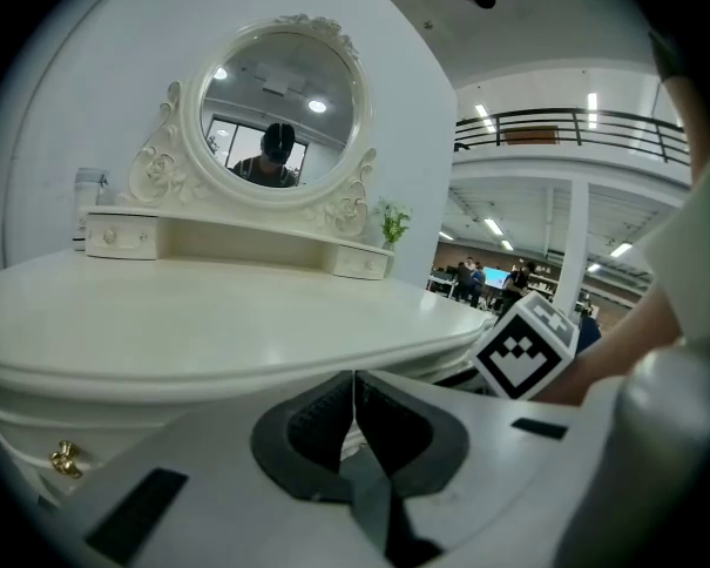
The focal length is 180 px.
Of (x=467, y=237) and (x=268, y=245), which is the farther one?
(x=467, y=237)

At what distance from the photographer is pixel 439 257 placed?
17.888 feet

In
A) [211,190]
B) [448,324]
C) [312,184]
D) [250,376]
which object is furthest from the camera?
[312,184]

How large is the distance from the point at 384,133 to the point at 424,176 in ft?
0.961

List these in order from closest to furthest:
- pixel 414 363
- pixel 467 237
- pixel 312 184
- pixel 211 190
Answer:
pixel 414 363 → pixel 211 190 → pixel 312 184 → pixel 467 237

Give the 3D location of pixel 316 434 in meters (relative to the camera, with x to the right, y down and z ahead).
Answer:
(-0.017, 0.070, 0.066)

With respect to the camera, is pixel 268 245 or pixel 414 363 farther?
pixel 268 245

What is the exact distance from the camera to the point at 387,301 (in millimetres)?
318

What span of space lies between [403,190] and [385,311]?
0.600 metres

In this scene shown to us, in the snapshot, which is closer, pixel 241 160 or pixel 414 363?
pixel 414 363

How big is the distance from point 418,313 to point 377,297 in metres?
0.082

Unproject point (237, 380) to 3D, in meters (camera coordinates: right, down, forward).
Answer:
(-0.068, 0.057, 0.084)

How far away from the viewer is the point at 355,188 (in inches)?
19.94

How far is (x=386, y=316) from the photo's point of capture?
0.237m

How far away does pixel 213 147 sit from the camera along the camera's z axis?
287mm

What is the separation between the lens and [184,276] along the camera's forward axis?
19.1 centimetres

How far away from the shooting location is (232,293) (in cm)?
18.5

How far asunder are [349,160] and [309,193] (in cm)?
16.9

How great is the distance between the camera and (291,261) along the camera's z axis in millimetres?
434

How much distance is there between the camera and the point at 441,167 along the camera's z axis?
30.95 inches

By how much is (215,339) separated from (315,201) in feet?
1.453

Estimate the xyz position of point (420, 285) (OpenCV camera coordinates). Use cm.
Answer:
(35.7, 1.0, 92.7)

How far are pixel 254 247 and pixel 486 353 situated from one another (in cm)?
44.8
